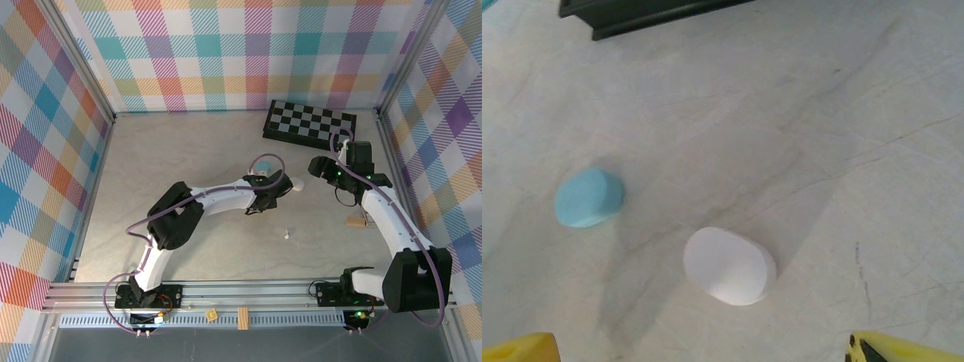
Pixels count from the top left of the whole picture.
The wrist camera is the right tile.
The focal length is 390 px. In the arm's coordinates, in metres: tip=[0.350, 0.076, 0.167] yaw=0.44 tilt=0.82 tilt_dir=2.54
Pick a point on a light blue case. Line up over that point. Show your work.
Light blue case: at (587, 197)
Spot straight below the gripper: (828, 317)
Gap right in the picture ≈ -0.171 m
Gap up in the picture ≈ 0.090 m
Picture right, in the arm's axes = (cos(yaw), sin(yaw)) = (cos(0.44), sin(0.44)) = (0.905, 0.426)
Picture up, in the arm's axes = (-sin(yaw), cos(yaw)) = (-0.426, 0.905)
Move = gap right * picture right + gap up * picture up = -0.171 * (0.905, 0.426) + 0.090 * (-0.426, 0.905) = (-0.193, 0.009) m
Target = tip + move = (0.350, 0.076) + (-0.193, 0.009) = (0.157, 0.085) m
Distance to move = sqrt((-0.193)^2 + 0.009^2) = 0.193 m
Lined up to begin with (within 0.02 m)? 0.193 >= 0.02, so no
